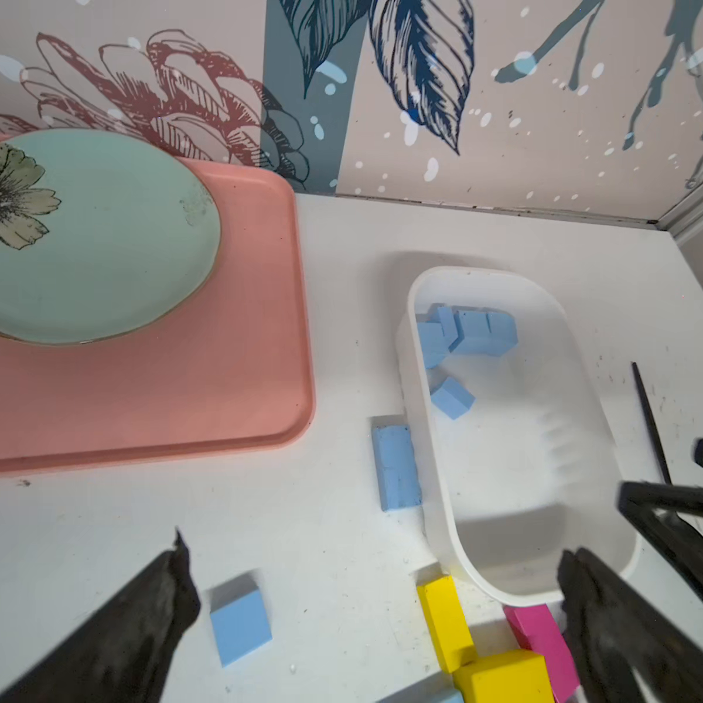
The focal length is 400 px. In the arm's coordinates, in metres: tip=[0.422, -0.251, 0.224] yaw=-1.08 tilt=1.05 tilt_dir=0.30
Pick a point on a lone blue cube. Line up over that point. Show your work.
Lone blue cube: at (241, 619)
Spot straight below the gripper: (274, 588)
Gap right in the picture ≈ -0.020 m
Gap up in the picture ≈ -0.016 m
Picture right, in the arm's axes = (cos(yaw), sin(yaw)) = (cos(-1.08), sin(-1.08)) = (0.471, -0.882)
Picture up, in the arm's axes = (-sin(yaw), cos(yaw)) = (0.882, 0.471)
Move = gap right * picture right + gap up * picture up = -0.020 * (0.471, -0.882) + (-0.016) * (0.882, 0.471) = (-0.024, 0.010) m
Goal = tip + move = (0.422, -0.251) + (-0.024, 0.010) = (0.398, -0.241) m
Distance to move = sqrt((-0.024)^2 + 0.010^2) = 0.026 m
Lined up to begin with (within 0.02 m)? 0.026 >= 0.02, so no
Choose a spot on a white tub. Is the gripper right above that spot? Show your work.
White tub: at (514, 475)
Spot straight below the gripper: (274, 588)
Gap right in the picture ≈ 0.200 m
Gap up in the picture ≈ 0.084 m
Picture right, in the arm's axes = (cos(yaw), sin(yaw)) = (cos(-1.08), sin(-1.08)) = (0.471, -0.882)
Picture up, in the arm's axes = (-sin(yaw), cos(yaw)) = (0.882, 0.471)
Move = gap right * picture right + gap up * picture up = 0.200 * (0.471, -0.882) + 0.084 * (0.882, 0.471) = (0.168, -0.137) m
Goal = tip + move = (0.422, -0.251) + (0.168, -0.137) = (0.590, -0.388) m
Distance to move = sqrt(0.168^2 + (-0.137)^2) = 0.217 m
Lined up (within 0.02 m)? 0.217 >= 0.02, so no
